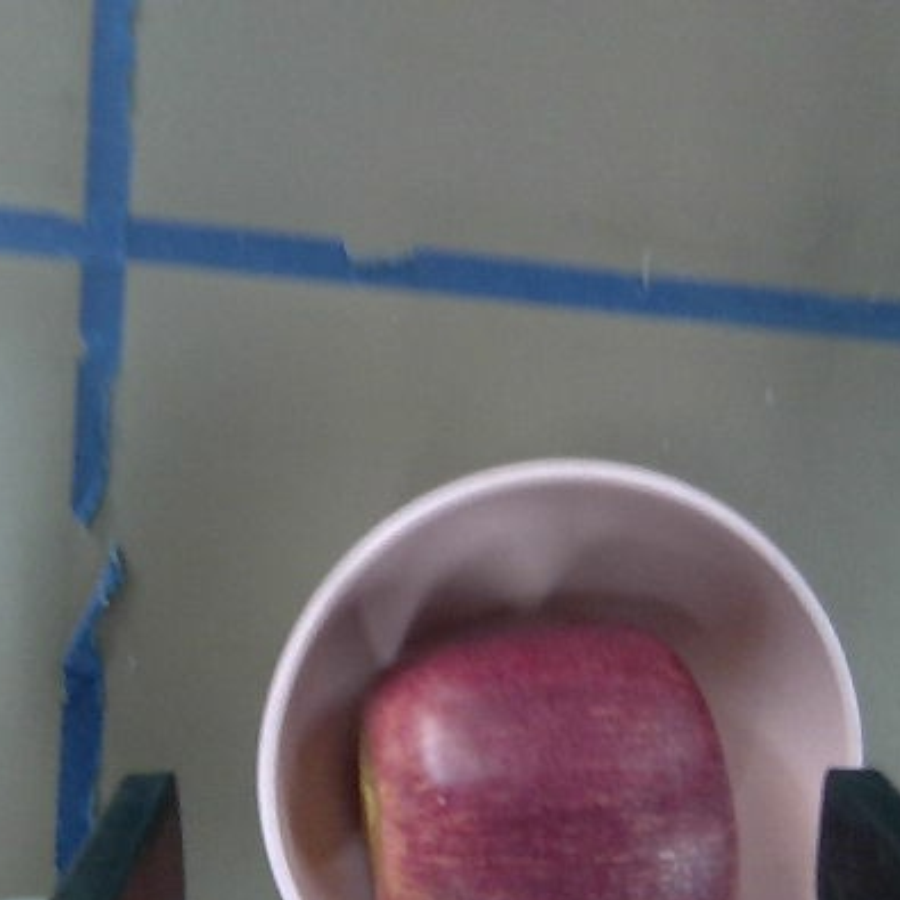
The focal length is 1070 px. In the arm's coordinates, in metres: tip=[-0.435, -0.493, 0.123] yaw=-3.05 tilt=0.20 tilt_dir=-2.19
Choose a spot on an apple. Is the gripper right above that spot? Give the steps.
Apple: at (550, 812)
Going straight down, the gripper lands at: (449, 724)
Offset right in the image ≈ 0.019 m
Offset up in the image ≈ -0.017 m
Image right, in the arm's axes = (cos(yaw), sin(yaw)) = (cos(-3.05), sin(-3.05)) = (-0.996, -0.091)
Image up, in the arm's axes = (-sin(yaw), cos(yaw)) = (0.091, -0.996)
Move = offset right × image right + offset up × image up = 0.019 × (-0.996, -0.091) + (-0.017) × (0.091, -0.996) = (-0.020, 0.015) m
Target = tip + move = (-0.435, -0.493) + (-0.020, 0.015) = (-0.455, -0.478) m
Length of the move = √((-0.020)² + 0.015²) = 0.025 m
Lined up (within 0.02 m)? 0.025 ≥ 0.02, so no
